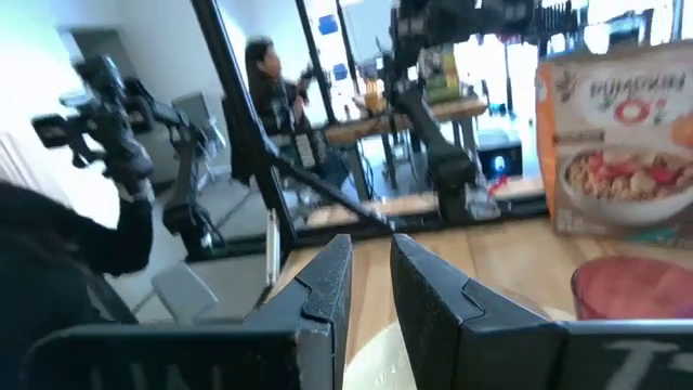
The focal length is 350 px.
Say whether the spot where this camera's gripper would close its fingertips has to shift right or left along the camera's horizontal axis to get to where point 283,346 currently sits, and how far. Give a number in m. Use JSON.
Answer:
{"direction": "left", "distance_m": 0.017}

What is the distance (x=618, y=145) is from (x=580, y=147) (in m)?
0.051

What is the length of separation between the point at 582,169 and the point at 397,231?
1.342 feet

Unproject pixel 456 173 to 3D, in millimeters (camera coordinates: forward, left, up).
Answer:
(698, -208, 44)

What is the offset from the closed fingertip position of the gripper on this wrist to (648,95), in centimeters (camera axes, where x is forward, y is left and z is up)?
(38.7, -41.6, 16.3)

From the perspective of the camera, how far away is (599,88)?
523mm

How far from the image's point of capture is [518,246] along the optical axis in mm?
684

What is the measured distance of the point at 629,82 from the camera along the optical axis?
500 millimetres

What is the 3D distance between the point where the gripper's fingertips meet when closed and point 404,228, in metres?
0.750

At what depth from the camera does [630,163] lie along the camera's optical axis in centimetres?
54.9

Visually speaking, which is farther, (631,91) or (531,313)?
(631,91)

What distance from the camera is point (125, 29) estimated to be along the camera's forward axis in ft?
13.556

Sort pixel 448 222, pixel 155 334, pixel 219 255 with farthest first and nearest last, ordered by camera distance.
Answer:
1. pixel 219 255
2. pixel 448 222
3. pixel 155 334

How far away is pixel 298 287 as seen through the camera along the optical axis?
70 millimetres

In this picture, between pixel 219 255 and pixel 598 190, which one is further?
pixel 219 255

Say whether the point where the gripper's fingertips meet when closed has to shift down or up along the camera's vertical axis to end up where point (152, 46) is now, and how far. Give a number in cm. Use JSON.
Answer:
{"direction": "up", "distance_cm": 184.1}

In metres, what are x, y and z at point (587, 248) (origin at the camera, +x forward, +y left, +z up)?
(0.625, -0.426, -0.097)

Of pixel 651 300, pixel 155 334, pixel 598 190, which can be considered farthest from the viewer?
pixel 598 190

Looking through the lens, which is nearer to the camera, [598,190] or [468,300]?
[468,300]

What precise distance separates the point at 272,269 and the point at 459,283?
0.820m

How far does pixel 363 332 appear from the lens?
58.6 cm

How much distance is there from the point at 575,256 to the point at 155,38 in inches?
193.82

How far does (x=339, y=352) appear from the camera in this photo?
0.065m

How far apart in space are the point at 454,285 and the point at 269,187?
819 mm

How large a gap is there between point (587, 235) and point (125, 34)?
5169 mm

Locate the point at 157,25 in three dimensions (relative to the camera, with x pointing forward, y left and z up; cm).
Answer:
(407.1, 232.9, 202.0)

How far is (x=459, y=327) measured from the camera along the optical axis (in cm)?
6.0
